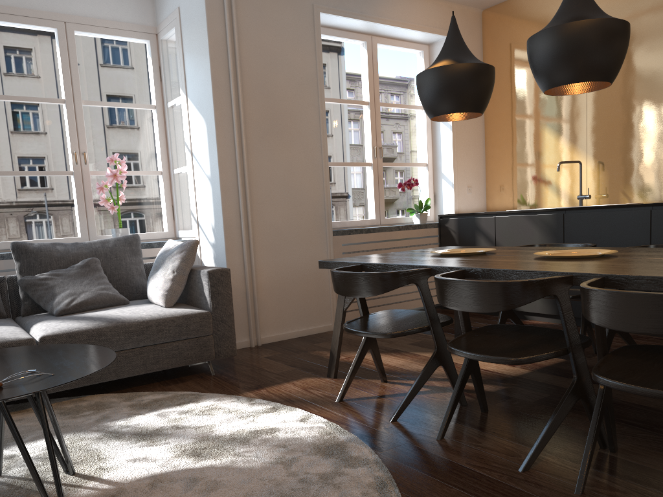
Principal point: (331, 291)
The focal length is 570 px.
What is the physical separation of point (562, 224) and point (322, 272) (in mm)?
1855

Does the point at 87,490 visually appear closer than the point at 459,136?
Yes

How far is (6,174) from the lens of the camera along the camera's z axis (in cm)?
411

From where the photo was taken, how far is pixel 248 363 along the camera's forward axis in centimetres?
377

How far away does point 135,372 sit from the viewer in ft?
10.5

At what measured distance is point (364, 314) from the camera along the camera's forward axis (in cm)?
299

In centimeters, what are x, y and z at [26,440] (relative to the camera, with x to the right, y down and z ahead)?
(-136, 66, 255)

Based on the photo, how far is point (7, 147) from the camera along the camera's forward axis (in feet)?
165

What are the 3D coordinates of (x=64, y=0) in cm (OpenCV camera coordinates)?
(-198, -216, 424)

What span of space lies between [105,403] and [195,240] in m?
1.12

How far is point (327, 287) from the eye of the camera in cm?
464

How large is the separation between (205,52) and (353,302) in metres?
2.23

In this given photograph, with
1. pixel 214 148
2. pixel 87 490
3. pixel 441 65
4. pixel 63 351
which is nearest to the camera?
pixel 87 490

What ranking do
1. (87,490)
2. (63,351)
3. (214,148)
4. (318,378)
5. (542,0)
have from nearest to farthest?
(87,490)
(63,351)
(318,378)
(214,148)
(542,0)

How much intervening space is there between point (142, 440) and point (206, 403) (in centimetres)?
49

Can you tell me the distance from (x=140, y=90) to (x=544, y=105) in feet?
170

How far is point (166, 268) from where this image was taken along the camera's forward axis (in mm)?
3589

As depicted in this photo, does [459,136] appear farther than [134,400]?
Yes

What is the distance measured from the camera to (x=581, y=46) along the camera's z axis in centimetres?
230

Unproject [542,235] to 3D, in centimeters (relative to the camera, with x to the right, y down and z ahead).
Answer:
(163, -43, 442)

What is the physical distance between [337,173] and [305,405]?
50.4m

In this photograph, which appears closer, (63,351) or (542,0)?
(63,351)

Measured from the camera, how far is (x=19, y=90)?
164 ft
